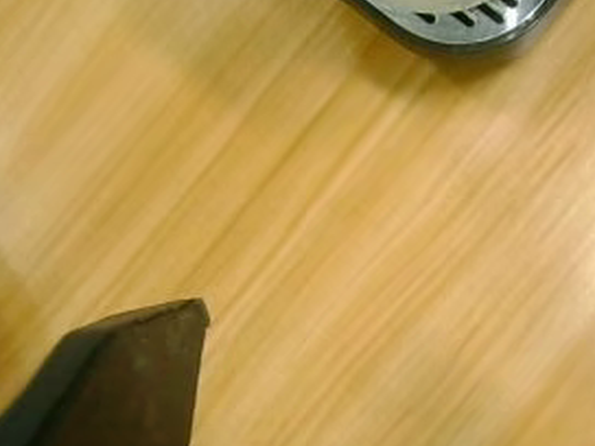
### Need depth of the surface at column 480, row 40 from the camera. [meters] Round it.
0.19 m.

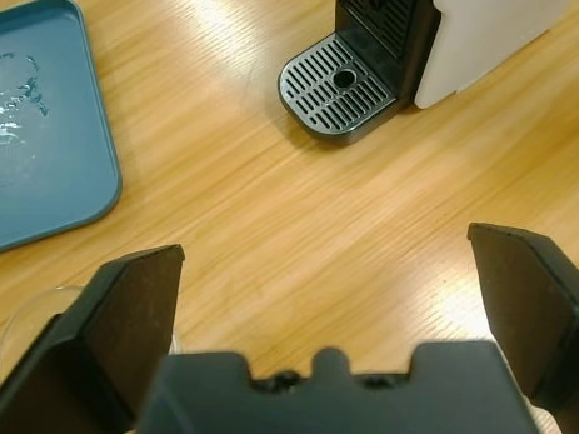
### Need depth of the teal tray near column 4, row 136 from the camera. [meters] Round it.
0.35 m.

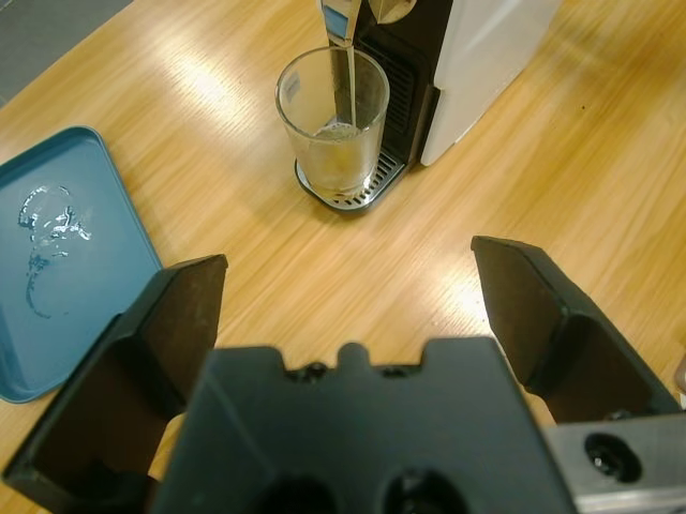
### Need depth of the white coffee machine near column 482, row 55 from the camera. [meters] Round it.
0.21 m.

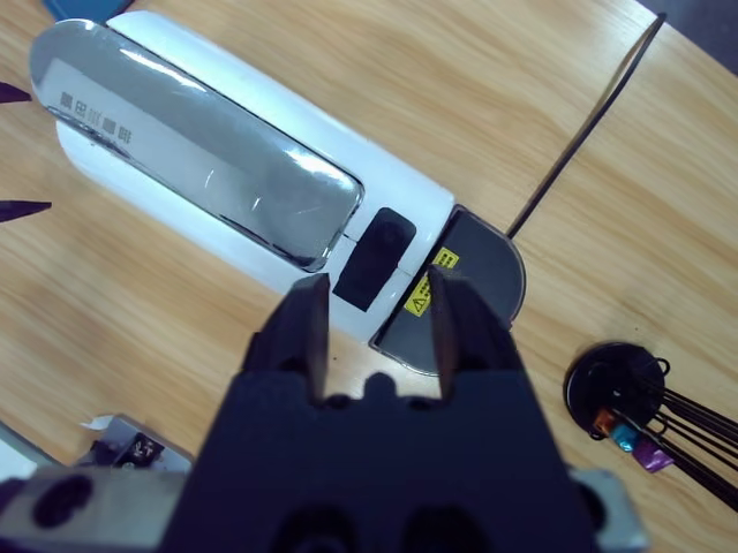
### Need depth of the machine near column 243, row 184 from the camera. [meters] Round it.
0.16 m.

